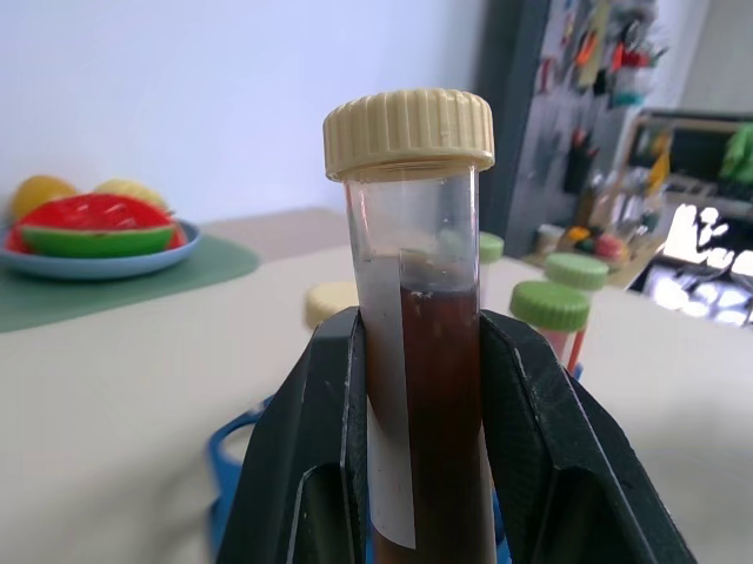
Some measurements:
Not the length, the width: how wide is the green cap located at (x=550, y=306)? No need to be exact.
About 34mm
